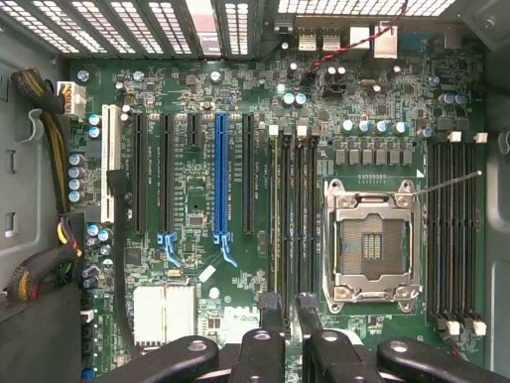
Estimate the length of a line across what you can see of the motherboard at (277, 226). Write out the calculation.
Actual size ≈ 30.4 cm
Endpoints: (86, 242), (484, 210)
Apparent size = √((484 − 86)² + (242 − 210)²) = 399 px
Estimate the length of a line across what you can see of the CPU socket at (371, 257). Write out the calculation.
Actual size ≈ 8.3 cm
Endpoints: (371, 192), (371, 302)
Apparent size = 302 − 192 = 110 px
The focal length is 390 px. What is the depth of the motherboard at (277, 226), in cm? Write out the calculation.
Distance from the camera = focal length × actual size ÷ apparent size = 390 × 30.4 ÷ 399 = 29.7 cm
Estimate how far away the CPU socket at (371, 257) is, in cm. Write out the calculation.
Distance from the camera = focal length × actual size ÷ apparent size = 390 × 8.3 ÷ 110 = 29.4 cm
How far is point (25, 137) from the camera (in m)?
0.248
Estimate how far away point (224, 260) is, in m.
0.298
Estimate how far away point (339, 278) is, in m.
0.296
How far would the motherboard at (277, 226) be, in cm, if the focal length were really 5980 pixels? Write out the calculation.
Distance from the camera = focal length × actual size ÷ apparent size = 5980 × 30.4 ÷ 399 = 455.6 cm
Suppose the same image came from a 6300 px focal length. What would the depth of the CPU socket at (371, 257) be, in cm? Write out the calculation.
Distance from the camera = focal length × actual size ÷ apparent size = 6300 × 8.3 ÷ 110 = 475.4 cm
